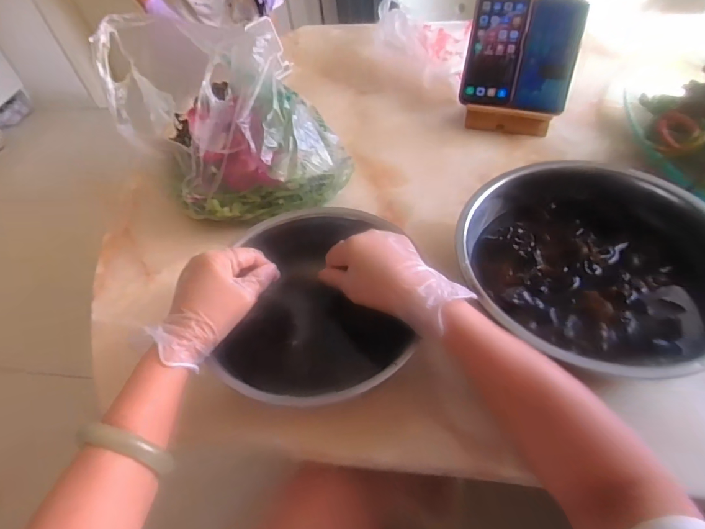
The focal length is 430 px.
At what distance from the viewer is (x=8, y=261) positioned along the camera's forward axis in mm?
2053

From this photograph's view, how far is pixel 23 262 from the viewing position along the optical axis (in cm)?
207.0

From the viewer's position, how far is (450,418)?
0.406 meters

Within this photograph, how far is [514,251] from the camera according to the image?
46.9 centimetres

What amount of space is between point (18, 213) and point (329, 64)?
209.4cm

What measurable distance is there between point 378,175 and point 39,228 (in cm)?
224.2

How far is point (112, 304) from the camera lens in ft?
1.728

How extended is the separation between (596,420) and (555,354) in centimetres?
5.9

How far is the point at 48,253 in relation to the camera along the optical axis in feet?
6.987

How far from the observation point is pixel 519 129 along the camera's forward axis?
0.659 m

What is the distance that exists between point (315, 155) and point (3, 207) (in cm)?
234.4

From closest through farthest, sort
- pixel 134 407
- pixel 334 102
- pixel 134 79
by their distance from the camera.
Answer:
pixel 134 407 < pixel 134 79 < pixel 334 102

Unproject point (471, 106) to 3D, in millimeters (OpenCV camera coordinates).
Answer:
(190, -251, 678)

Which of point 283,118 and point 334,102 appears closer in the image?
point 283,118

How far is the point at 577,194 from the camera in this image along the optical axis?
0.479 m

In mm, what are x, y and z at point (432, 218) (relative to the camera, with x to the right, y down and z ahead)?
(103, -59, 550)

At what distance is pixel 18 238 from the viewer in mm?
2129

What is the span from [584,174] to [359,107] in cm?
41.8

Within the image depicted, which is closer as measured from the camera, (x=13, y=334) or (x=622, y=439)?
(x=622, y=439)

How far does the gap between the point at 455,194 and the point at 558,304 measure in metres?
0.219

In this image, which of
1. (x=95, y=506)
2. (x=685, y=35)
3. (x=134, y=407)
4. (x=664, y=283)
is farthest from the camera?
(x=685, y=35)

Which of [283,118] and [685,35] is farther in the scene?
[685,35]

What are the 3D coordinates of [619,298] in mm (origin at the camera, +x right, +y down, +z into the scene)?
(261, 33, 416)
